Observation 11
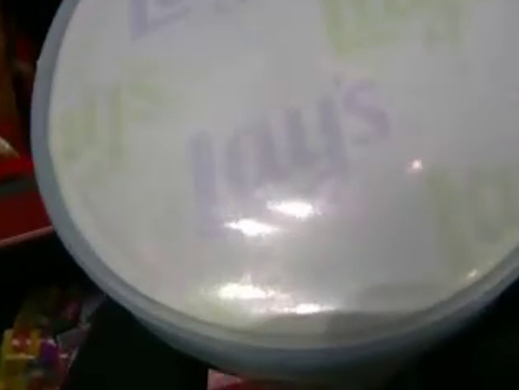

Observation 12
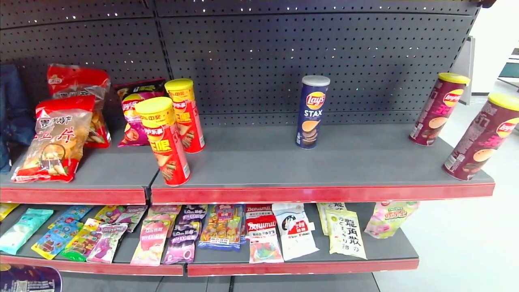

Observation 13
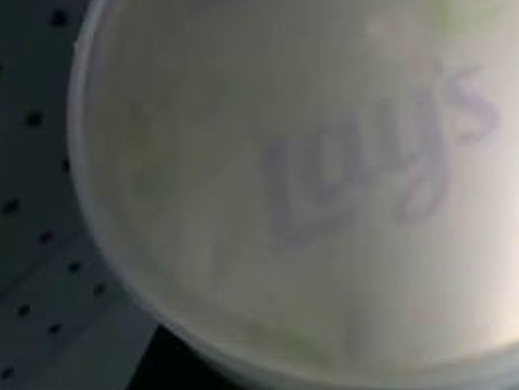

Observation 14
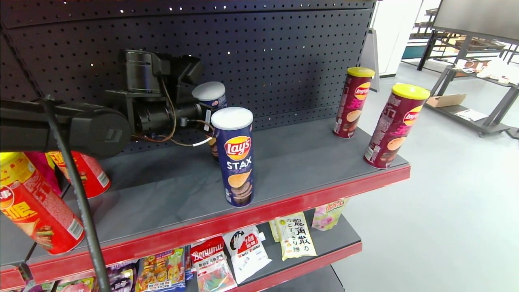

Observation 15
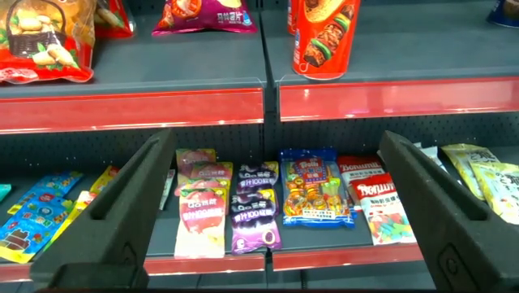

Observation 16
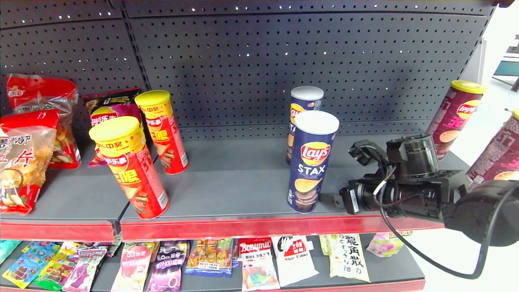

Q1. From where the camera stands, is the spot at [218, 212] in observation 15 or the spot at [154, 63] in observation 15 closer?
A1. The spot at [154, 63] in observation 15.

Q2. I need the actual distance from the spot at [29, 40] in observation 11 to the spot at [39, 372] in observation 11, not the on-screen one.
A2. 49.2cm.

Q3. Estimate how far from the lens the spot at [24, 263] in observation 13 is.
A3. 27.6cm.

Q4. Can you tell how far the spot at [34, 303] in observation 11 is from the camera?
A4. 90.6cm.

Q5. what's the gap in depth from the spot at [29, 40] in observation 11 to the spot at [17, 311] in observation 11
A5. 30.1cm.

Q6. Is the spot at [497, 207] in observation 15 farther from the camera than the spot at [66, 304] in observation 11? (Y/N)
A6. N.

